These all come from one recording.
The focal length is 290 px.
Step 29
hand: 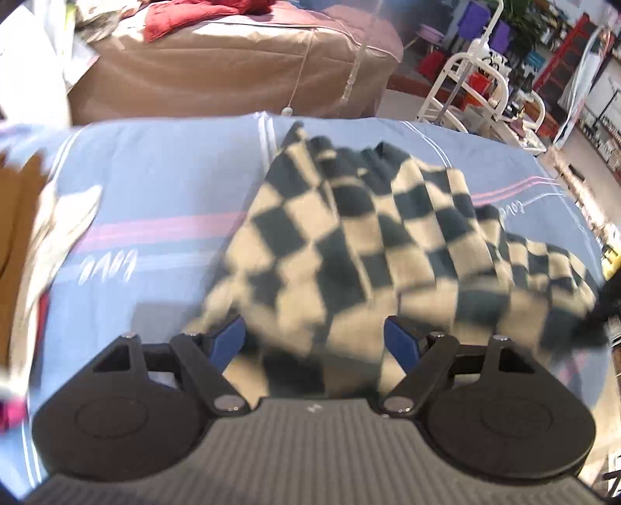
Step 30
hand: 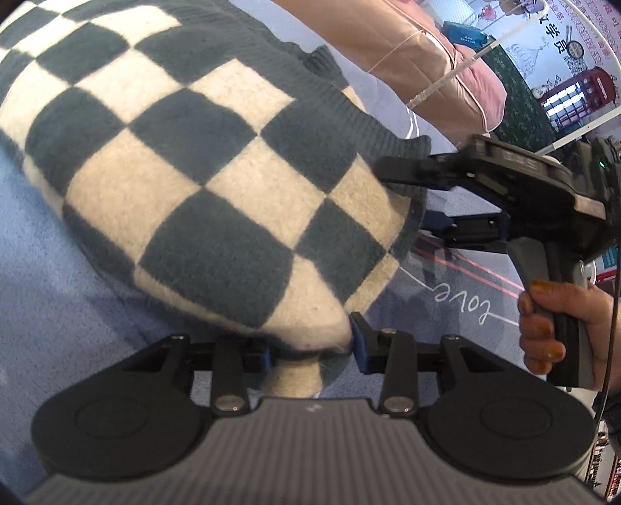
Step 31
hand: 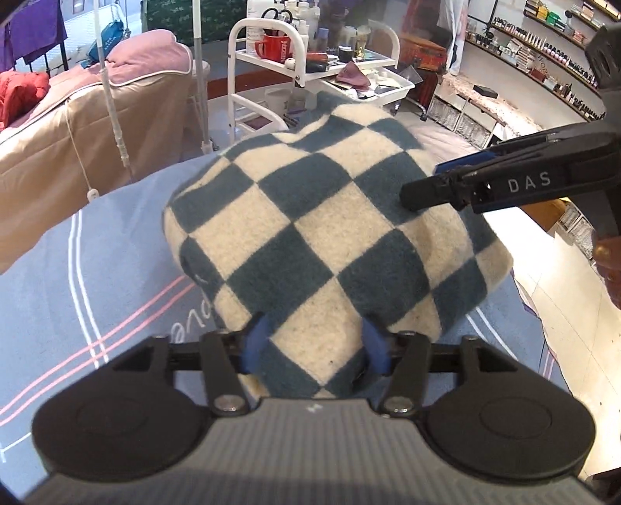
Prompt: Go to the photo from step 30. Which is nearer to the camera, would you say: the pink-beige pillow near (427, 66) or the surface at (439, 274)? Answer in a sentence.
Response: The surface at (439, 274) is closer to the camera.

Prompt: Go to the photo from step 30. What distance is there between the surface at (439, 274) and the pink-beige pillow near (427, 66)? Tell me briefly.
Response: Best guess: 83.6 cm.

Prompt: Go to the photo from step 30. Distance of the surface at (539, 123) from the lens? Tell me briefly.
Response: 195.2 cm or so.

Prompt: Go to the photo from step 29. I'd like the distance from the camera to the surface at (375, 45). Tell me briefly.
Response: Approximately 88.2 cm.

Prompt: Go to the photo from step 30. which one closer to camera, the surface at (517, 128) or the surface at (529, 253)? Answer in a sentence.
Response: The surface at (529, 253) is nearer.

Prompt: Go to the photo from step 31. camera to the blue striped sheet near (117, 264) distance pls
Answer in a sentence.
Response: I'd say 26.3 cm.

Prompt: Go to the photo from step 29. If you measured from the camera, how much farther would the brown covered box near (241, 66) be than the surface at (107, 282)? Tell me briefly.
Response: About 61.4 cm.

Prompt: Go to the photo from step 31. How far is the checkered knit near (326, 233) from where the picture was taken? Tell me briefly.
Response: About 17.4 cm.

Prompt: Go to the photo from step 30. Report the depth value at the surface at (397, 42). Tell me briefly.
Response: Approximately 70.2 cm.

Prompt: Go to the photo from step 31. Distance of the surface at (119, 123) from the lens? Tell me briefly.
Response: About 68.6 cm.

